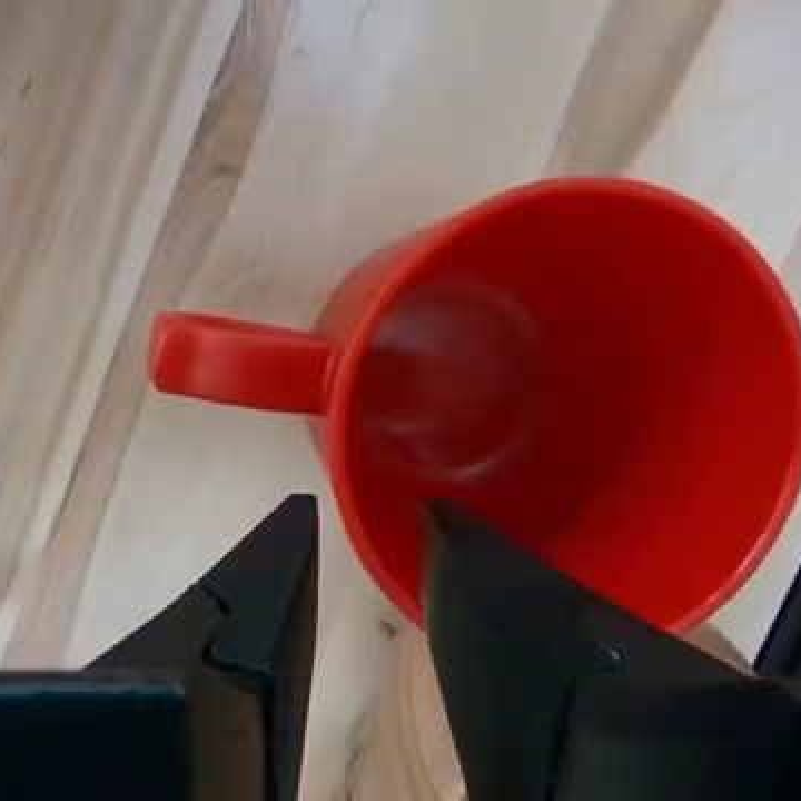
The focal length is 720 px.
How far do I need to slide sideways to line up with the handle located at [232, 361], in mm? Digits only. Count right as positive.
-24
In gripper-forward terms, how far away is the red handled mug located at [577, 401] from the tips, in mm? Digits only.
76
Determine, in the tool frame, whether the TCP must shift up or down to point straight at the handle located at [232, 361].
up
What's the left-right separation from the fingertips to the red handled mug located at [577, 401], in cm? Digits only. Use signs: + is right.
5.7
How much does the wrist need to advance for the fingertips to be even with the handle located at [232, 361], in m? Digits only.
0.023
